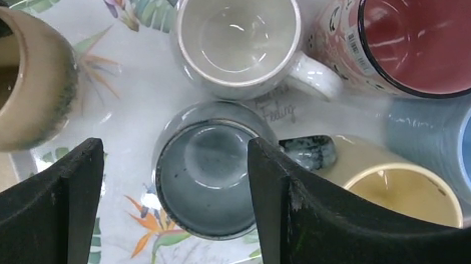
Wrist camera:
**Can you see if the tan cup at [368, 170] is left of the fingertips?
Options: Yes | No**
No

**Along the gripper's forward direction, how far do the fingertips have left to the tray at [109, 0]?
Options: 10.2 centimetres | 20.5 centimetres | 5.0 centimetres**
20.5 centimetres

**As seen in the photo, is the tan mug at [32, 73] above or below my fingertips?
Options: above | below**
above

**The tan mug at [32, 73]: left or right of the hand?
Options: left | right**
left

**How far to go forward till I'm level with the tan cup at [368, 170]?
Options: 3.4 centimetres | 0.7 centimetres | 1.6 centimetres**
3.4 centimetres

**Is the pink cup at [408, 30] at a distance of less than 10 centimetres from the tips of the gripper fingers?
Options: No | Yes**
No

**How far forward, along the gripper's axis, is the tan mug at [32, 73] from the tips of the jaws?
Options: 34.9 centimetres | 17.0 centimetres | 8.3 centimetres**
8.3 centimetres

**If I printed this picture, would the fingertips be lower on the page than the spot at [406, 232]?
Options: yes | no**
no

